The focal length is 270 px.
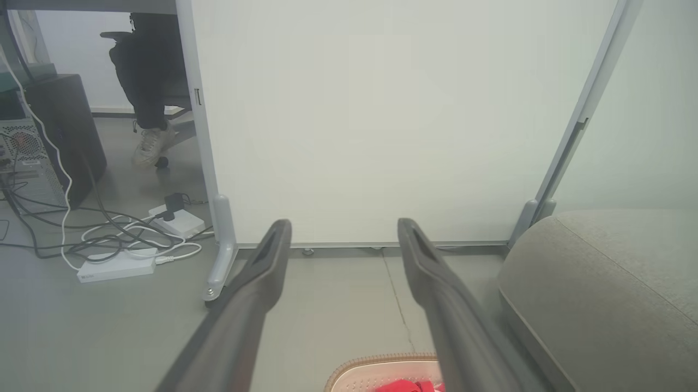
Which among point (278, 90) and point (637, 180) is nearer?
point (278, 90)

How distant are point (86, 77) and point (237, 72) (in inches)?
105.82

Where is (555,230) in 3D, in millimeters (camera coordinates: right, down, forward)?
(429, 48, 544)

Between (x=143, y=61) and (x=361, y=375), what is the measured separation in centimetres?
150.4

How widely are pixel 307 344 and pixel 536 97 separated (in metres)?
0.854

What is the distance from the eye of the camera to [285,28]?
0.538m

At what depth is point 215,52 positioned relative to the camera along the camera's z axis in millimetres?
544

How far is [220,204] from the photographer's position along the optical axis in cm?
71.5

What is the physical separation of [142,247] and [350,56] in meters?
0.847

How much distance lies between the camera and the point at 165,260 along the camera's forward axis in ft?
2.664

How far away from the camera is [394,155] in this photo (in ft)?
2.349

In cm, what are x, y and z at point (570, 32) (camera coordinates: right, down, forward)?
(53.1, -42.1, 61.0)

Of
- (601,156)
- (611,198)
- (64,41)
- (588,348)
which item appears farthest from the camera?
(64,41)

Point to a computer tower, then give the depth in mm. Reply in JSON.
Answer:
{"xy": [60, 141], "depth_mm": 967}

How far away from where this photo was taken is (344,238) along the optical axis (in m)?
0.837

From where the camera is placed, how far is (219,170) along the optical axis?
674 millimetres

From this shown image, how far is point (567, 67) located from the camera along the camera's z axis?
65.3 cm

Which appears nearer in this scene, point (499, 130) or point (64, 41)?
point (499, 130)
